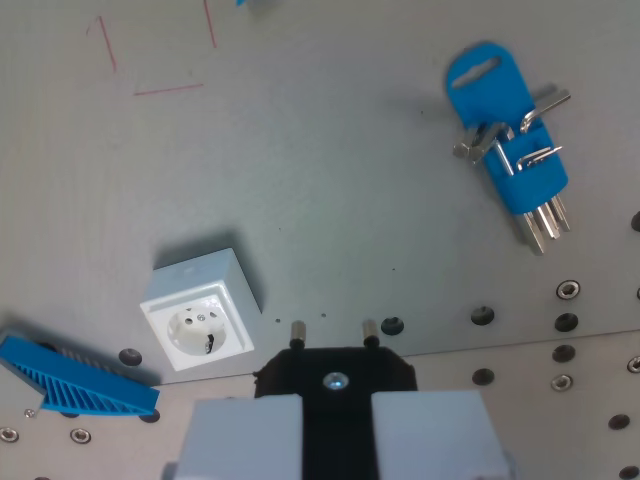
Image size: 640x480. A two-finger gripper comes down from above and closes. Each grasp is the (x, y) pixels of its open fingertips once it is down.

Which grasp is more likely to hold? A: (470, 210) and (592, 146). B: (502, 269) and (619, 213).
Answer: A

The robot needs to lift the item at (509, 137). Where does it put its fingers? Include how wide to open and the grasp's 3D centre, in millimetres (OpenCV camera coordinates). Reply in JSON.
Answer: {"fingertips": [[481, 199], [570, 135]], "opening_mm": 69, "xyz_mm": [136, -55, 408]}

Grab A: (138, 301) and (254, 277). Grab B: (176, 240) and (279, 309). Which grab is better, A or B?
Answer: A

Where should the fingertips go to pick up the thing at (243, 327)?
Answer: [[156, 268], [262, 330]]

